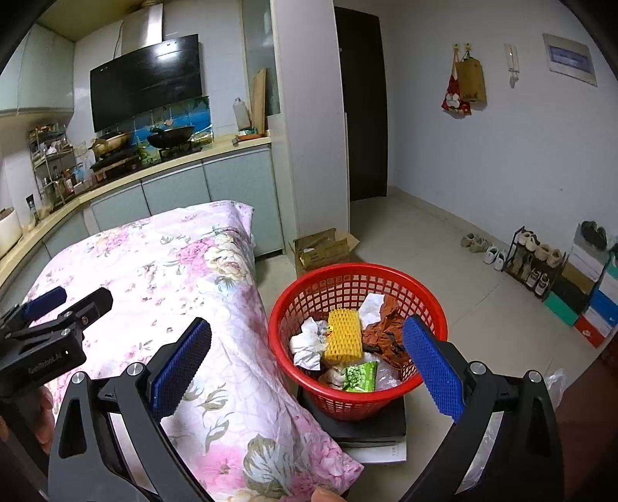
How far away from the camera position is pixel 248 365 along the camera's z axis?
20.1 cm

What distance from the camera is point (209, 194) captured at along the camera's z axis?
1198 mm

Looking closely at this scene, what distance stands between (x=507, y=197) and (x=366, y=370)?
176.6cm

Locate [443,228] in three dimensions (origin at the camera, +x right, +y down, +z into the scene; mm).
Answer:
(1135, -212, 1729)

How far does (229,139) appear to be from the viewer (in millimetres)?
1474

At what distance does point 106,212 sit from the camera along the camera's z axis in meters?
0.96

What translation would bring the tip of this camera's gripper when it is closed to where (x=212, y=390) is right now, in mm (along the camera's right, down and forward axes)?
(-84, 84, 44)

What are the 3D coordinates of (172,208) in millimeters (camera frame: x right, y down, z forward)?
(-738, -250, 1138)

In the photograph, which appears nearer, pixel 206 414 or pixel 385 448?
pixel 206 414

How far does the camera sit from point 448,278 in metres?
1.23

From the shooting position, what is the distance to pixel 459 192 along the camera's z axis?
1.63 m

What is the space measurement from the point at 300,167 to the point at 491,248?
1.40m

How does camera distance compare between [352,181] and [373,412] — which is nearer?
[373,412]

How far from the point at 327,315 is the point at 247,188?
3.581 feet

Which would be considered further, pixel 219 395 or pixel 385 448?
pixel 385 448

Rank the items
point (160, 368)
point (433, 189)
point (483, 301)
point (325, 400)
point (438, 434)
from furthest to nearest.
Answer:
point (433, 189) → point (483, 301) → point (438, 434) → point (325, 400) → point (160, 368)

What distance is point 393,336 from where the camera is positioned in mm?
264

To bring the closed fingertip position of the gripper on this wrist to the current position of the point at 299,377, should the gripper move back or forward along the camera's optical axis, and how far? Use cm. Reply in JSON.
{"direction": "forward", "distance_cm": 6.9}

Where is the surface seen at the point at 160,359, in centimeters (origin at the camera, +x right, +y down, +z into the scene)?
(-5.4, 3.9, 6.9)

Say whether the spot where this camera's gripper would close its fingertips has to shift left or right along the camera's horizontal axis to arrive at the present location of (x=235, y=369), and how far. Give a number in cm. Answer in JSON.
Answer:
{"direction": "left", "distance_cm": 6.6}

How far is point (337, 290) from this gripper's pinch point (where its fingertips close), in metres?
0.23

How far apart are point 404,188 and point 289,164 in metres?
1.65

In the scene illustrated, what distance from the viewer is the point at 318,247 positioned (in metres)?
1.22

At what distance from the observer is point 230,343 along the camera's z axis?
21.7 cm

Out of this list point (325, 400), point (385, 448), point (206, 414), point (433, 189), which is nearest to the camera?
point (206, 414)

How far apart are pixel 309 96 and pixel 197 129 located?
3.220ft

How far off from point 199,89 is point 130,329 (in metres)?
1.63
